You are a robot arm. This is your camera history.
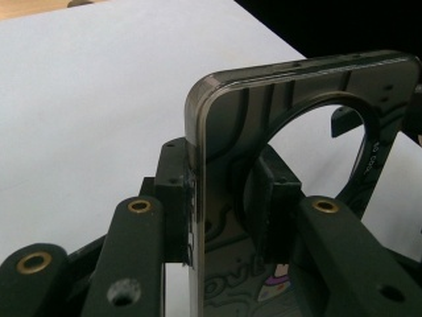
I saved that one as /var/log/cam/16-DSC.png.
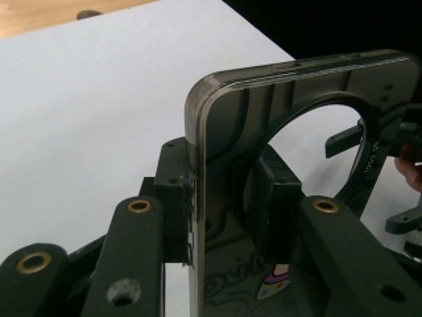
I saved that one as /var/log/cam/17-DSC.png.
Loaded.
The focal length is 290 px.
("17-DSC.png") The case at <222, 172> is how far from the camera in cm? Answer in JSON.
{"estimate_cm": 7.8}

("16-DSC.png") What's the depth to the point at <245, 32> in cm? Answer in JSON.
{"estimate_cm": 46.2}

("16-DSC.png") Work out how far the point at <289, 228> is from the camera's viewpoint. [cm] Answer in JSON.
{"estimate_cm": 8.0}

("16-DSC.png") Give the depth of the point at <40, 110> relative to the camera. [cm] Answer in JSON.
{"estimate_cm": 24.7}

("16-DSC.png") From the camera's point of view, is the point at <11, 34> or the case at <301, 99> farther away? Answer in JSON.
{"estimate": "point at <11, 34>"}

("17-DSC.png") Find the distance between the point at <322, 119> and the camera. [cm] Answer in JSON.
{"estimate_cm": 45.1}

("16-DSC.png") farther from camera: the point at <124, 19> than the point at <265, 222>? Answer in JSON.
{"estimate": true}

